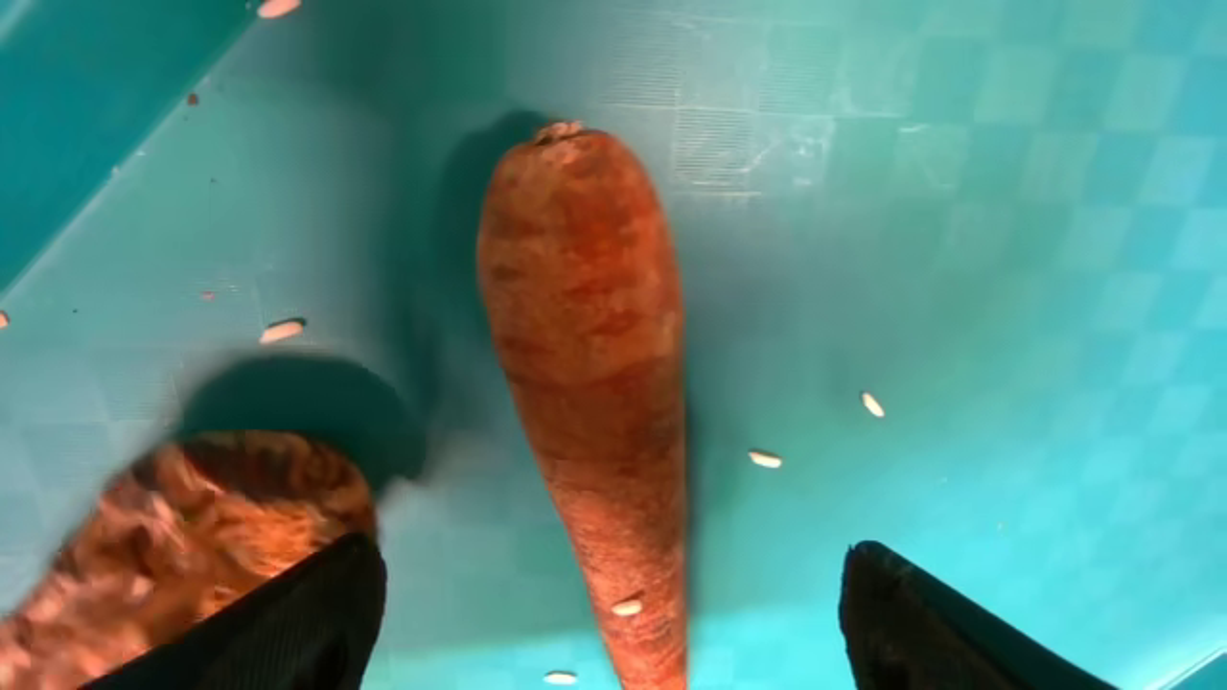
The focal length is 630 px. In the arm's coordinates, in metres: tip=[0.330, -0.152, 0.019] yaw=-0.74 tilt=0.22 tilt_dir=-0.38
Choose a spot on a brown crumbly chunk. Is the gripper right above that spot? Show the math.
Brown crumbly chunk: at (183, 528)
Spot straight below the gripper: (603, 544)
Error right in the picture ≈ -0.061 m
Error up in the picture ≈ 0.009 m
Picture right, in the arm's axes = (cos(yaw), sin(yaw)) = (cos(-0.74), sin(-0.74)) = (0.738, -0.674)
Picture up, in the arm's axes = (-sin(yaw), cos(yaw)) = (0.674, 0.738)
Move = error right × picture right + error up × picture up = -0.061 × (0.738, -0.674) + 0.009 × (0.674, 0.738) = (-0.039, 0.048) m
Goal = tip + move = (0.330, -0.152) + (-0.039, 0.048) = (0.291, -0.104) m
Length of the move = √((-0.039)² + 0.048²) = 0.062 m
Lined up (within 0.02 m)? 0.062 ≥ 0.02, so no
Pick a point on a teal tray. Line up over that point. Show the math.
Teal tray: at (959, 230)
Spot straight below the gripper: (603, 544)
Error right in the picture ≈ 0.067 m
Error up in the picture ≈ 0.045 m
Picture right, in the arm's axes = (cos(yaw), sin(yaw)) = (cos(-0.74), sin(-0.74)) = (0.738, -0.674)
Picture up, in the arm's axes = (-sin(yaw), cos(yaw)) = (0.674, 0.738)
Move = error right × picture right + error up × picture up = 0.067 × (0.738, -0.674) + 0.045 × (0.674, 0.738) = (0.080, -0.012) m
Goal = tip + move = (0.330, -0.152) + (0.080, -0.012) = (0.410, -0.164) m
Length of the move = √(0.080² + (-0.012)²) = 0.081 m
Lined up to begin with (within 0.02 m)? 0.081 ≥ 0.02, so no
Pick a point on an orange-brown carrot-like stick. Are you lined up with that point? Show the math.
Orange-brown carrot-like stick: at (597, 422)
Spot straight below the gripper: (603, 544)
Error right in the picture ≈ -0.002 m
Error up in the picture ≈ 0.024 m
Picture right, in the arm's axes = (cos(yaw), sin(yaw)) = (cos(-0.74), sin(-0.74)) = (0.738, -0.674)
Picture up, in the arm's axes = (-sin(yaw), cos(yaw)) = (0.674, 0.738)
Move = error right × picture right + error up × picture up = -0.002 × (0.738, -0.674) + 0.024 × (0.674, 0.738) = (0.015, 0.019) m
Goal = tip + move = (0.330, -0.152) + (0.015, 0.019) = (0.345, -0.133) m
Length of the move = √(0.015² + 0.019²) = 0.024 m
Lined up (within 0.02 m)? 0.024 ≥ 0.02, so no
